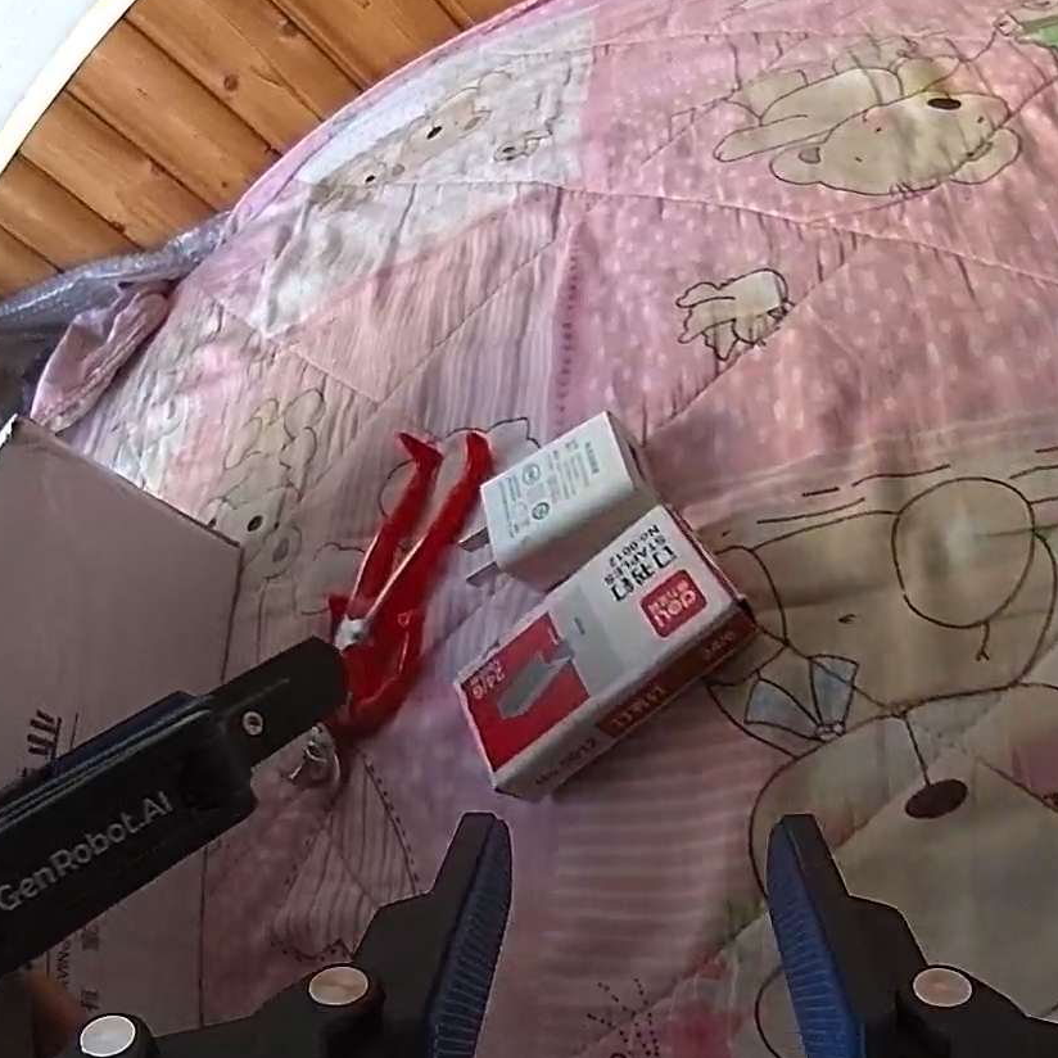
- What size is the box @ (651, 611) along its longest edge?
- 0.070 meters
